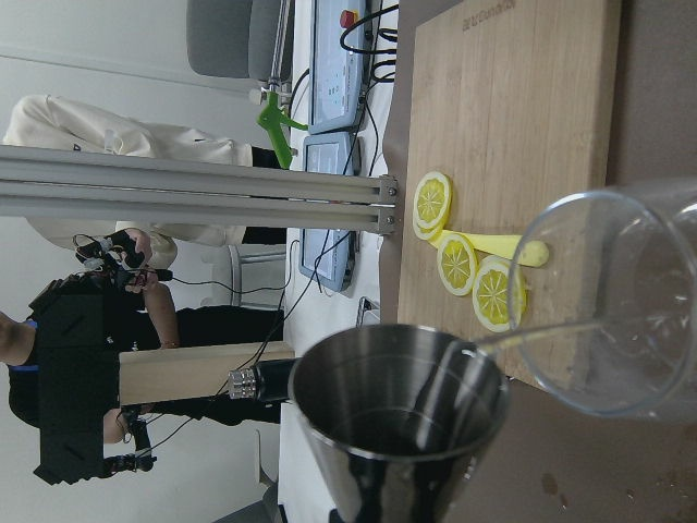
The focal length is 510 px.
**Question:** Looking at this photo, is point 330,473 or point 391,284 farther from where the picture was taken?
**Answer:** Point 391,284

**Question:** What is the distance between the camera and point 199,60? (in cm)
**Answer:** 205.3 cm

**Question:** Farther one, point 695,453 or point 516,357?
**Answer:** Point 516,357

**Question:** which of point 583,309 and point 481,473 does the camera see from farther away
**Answer:** Point 481,473

**Question:** Distance from point 516,357 to point 481,473? (in cm)
**Answer:** 13.6 cm

**Question:** What's the as-the-crow-flies distance from point 695,453 to point 330,473? (in cm)
**Answer:** 25.7 cm

**Question:** If you stretched a string from point 391,284 straight to point 583,309, how long would it be? (in cm)
**Answer:** 44.8 cm

